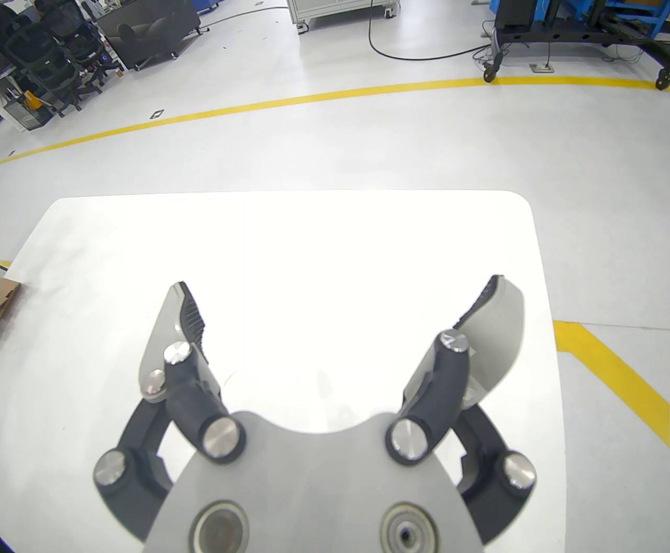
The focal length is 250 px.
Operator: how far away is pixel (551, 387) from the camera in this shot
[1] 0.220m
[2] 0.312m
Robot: 1
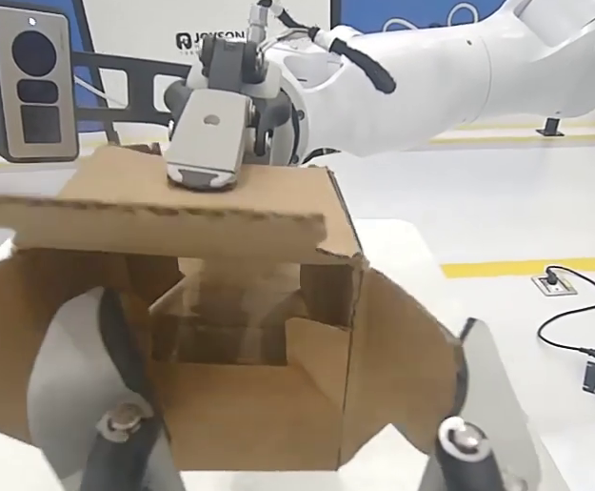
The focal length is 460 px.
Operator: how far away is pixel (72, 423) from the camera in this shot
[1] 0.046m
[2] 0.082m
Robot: 2
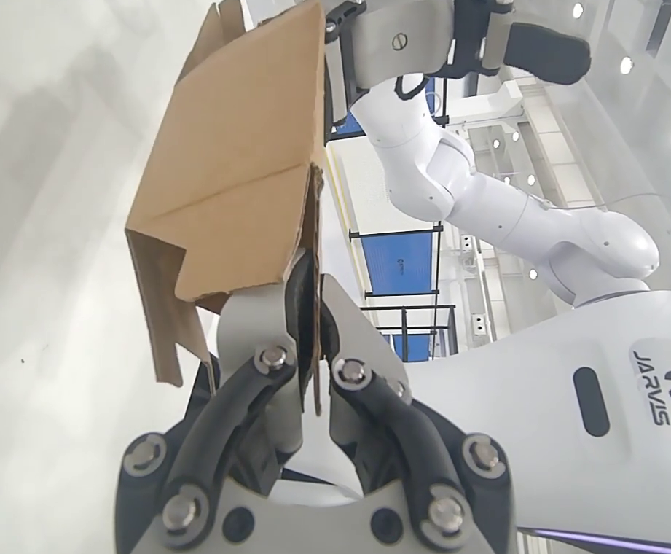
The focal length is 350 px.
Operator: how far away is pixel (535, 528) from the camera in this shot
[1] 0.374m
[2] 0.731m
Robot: 1
